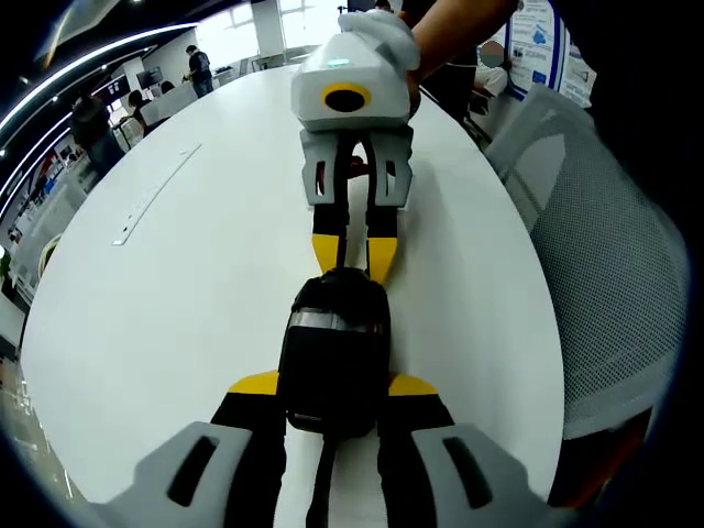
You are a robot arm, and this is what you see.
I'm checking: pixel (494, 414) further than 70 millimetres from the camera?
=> yes
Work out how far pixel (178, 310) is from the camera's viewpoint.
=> Maybe 184 millimetres.
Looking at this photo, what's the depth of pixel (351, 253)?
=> Estimated at 211 millimetres.
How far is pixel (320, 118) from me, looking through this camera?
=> 129 millimetres, roughly.
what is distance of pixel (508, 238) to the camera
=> The depth is 214 millimetres.
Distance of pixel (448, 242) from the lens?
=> 213 millimetres or so.
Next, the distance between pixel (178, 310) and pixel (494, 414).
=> About 294 millimetres, straight-line.
